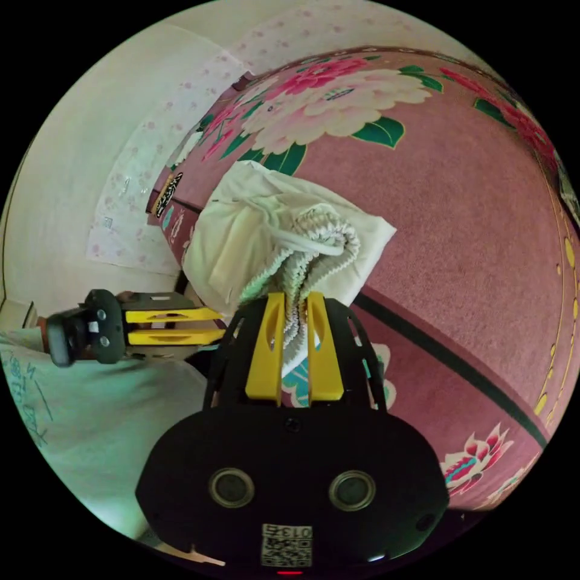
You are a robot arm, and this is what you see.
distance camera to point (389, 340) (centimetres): 20.6
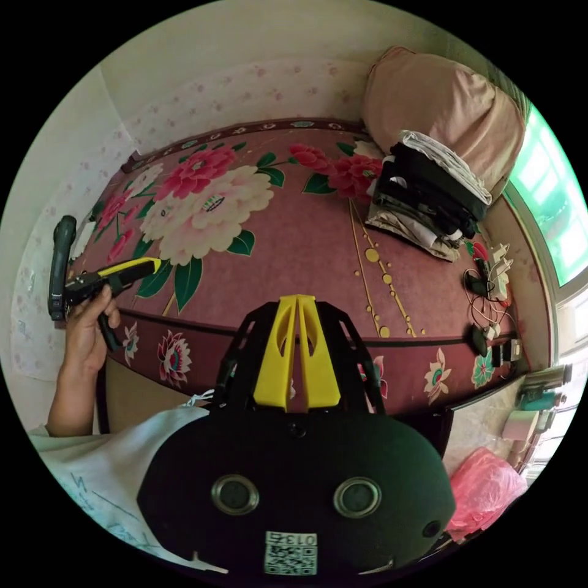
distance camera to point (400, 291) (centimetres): 58.7
